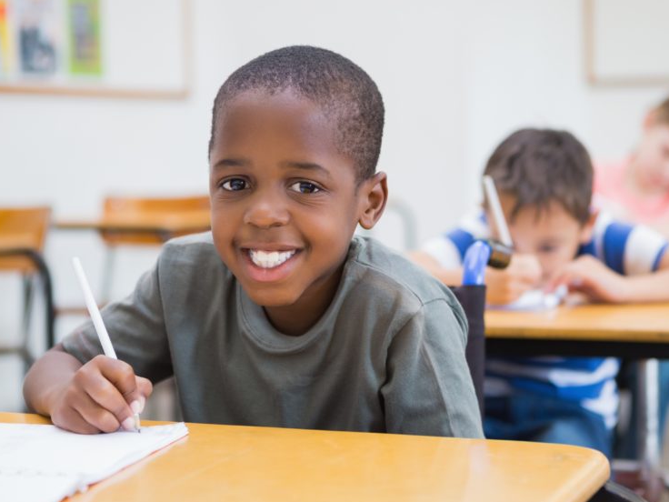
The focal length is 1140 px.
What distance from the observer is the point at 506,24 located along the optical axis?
17.0 feet

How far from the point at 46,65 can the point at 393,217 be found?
1592mm

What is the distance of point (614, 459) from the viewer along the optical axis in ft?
6.81

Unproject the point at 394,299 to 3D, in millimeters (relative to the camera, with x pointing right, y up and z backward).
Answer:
(56, -45, -1051)

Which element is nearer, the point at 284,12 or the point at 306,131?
the point at 306,131

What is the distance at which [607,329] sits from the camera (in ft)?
4.85

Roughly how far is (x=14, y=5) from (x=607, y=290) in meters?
3.11

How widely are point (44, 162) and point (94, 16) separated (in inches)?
25.5

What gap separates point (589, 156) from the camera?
6.03 ft

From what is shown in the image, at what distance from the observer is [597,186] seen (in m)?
3.03

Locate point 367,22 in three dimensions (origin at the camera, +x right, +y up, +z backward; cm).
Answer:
(14, 99, -494)

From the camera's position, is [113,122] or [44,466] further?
[113,122]

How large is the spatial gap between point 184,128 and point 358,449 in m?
4.25

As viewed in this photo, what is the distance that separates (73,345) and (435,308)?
0.38m

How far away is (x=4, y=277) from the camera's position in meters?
4.15

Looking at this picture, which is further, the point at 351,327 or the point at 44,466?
the point at 351,327

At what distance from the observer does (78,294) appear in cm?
454

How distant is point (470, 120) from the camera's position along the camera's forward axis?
4806 mm

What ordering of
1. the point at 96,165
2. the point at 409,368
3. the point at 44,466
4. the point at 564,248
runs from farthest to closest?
the point at 96,165
the point at 564,248
the point at 409,368
the point at 44,466

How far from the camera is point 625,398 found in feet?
8.04

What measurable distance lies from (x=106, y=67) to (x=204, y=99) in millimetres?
545

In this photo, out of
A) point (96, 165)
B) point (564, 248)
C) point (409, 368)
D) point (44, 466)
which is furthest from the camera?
point (96, 165)

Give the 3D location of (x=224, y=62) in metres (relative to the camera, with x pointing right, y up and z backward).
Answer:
(-0.50, 0.85, -5.17)
